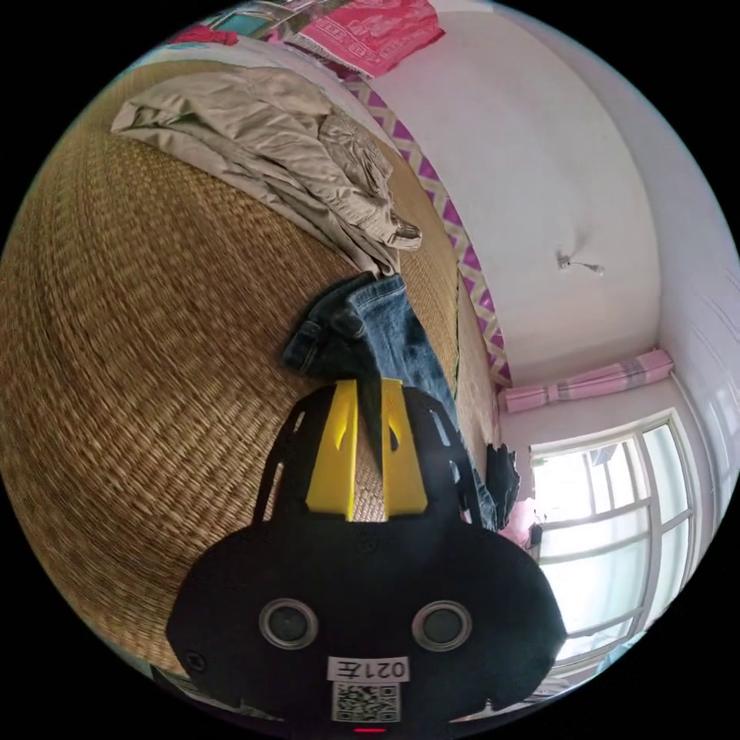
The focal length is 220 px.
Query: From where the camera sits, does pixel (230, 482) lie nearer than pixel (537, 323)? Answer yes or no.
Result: Yes.
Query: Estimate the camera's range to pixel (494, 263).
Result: 1995 mm.
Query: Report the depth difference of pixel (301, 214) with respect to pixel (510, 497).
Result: -811 mm.
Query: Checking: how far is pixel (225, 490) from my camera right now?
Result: 124 mm.
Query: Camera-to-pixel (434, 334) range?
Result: 596 mm.
